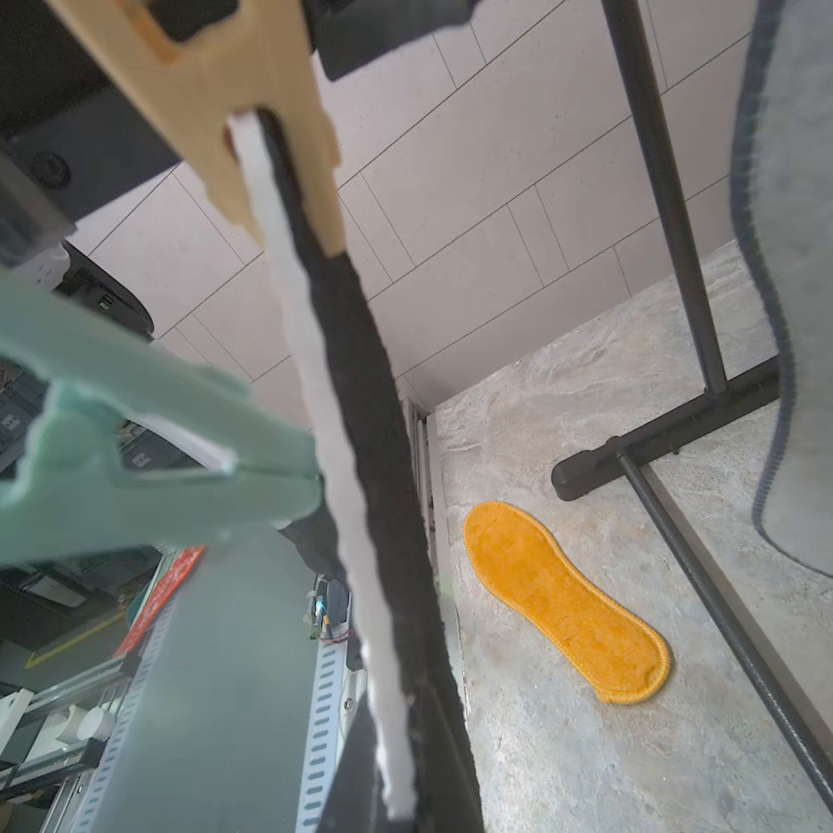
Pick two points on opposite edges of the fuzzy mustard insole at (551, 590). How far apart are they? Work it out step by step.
Physical span ≈ 24.1 cm
Edge pixels: (471, 511), (654, 691)
Span in the image = √((654 − 471)² + (691 − 511)²) = 257 px
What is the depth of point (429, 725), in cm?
6.4
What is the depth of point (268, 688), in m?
0.552
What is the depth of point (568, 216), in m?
0.618
